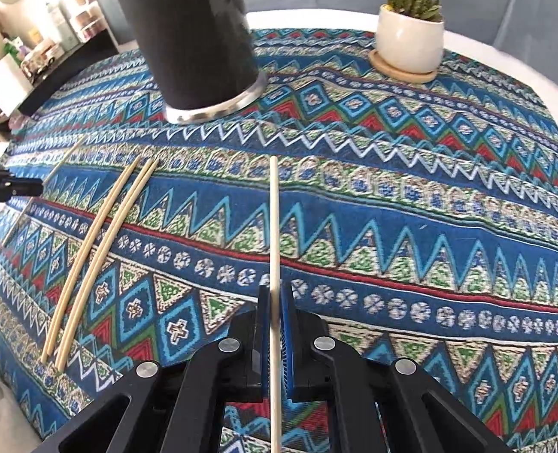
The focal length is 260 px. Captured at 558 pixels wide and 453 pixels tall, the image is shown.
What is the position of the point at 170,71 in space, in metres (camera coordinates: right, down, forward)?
(-0.093, -0.136, 0.189)

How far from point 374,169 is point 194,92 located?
168 mm

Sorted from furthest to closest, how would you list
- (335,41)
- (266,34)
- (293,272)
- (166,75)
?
(266,34)
(335,41)
(166,75)
(293,272)

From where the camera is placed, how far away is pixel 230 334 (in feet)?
0.289

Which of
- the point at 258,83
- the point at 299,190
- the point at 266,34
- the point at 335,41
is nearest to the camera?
the point at 299,190

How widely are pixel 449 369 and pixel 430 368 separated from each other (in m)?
0.012

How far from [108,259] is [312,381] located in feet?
0.561

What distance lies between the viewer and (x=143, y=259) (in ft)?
0.536

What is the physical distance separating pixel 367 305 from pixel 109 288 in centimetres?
16.9

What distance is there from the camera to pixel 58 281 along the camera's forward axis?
0.538 ft

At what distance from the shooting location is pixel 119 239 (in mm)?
175

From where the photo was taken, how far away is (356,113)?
0.675 ft

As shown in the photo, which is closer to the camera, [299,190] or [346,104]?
[299,190]

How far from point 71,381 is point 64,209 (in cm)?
17.0

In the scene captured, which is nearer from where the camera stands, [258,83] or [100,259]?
[100,259]

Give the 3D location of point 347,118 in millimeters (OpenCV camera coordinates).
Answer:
(58, -91, 205)

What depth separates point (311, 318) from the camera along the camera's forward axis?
9.8 cm

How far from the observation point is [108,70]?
1.297 ft

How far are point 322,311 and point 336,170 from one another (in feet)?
0.314

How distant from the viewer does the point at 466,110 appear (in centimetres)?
20.2

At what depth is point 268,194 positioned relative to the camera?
17.6 cm

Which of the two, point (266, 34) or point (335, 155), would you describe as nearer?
point (335, 155)

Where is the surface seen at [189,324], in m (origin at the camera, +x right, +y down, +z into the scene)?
(-0.051, 0.056, 0.139)
